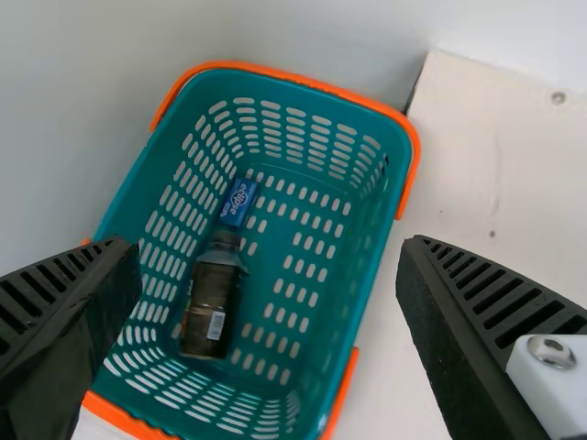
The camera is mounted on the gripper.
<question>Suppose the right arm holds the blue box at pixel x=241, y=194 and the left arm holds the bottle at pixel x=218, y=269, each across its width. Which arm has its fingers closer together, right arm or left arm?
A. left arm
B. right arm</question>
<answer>B. right arm</answer>
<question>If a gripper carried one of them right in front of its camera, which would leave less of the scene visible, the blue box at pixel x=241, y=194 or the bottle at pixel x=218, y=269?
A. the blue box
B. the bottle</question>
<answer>B. the bottle</answer>
